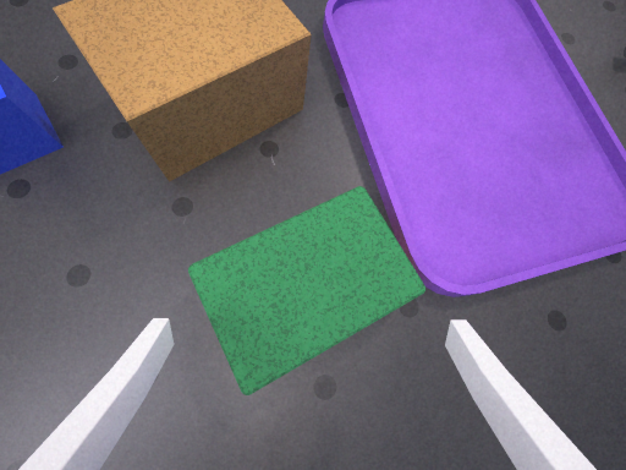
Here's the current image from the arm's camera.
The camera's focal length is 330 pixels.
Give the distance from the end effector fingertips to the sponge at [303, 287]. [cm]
about 3.1 centimetres
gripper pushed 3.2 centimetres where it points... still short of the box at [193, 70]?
yes
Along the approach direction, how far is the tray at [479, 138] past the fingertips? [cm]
about 12.0 centimetres
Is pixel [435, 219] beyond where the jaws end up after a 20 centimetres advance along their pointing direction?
no
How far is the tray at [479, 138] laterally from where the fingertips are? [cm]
10.3 centimetres right
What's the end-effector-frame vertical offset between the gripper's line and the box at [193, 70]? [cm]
8.0 centimetres up
